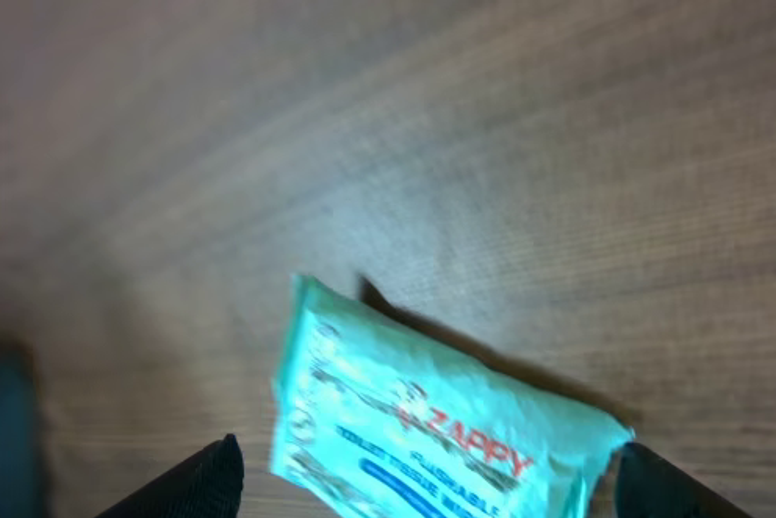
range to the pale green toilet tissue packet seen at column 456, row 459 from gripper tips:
5 cm.
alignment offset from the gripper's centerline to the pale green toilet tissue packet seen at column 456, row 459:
Right 1 cm; down 4 cm.
